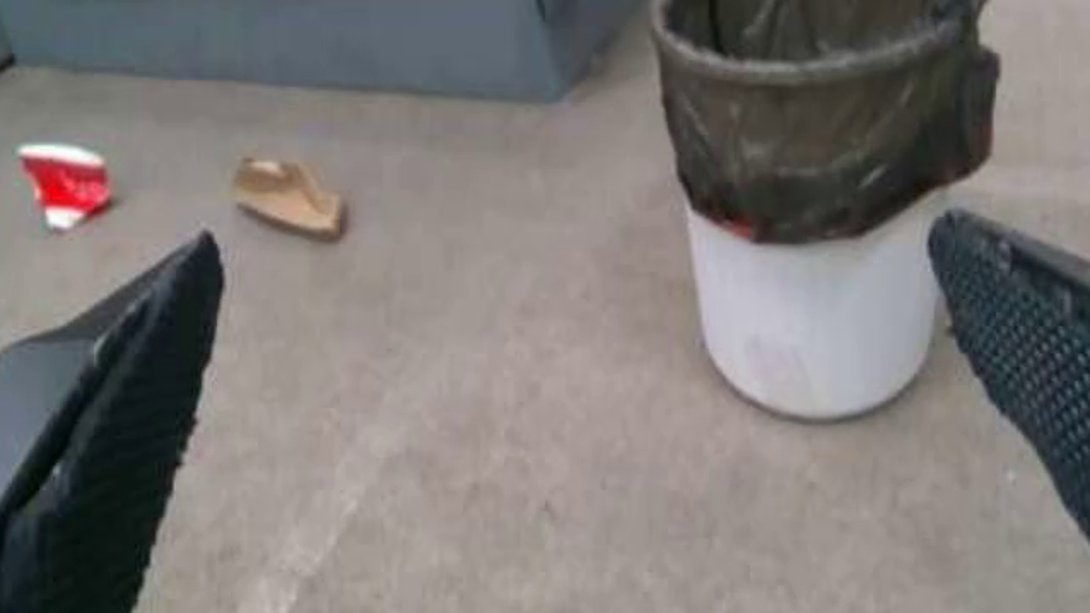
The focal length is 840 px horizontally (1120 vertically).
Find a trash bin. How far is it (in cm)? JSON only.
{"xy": [769, 98], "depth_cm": 59.1}
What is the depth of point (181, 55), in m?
1.546
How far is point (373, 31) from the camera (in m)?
1.300
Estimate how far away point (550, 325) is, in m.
0.870
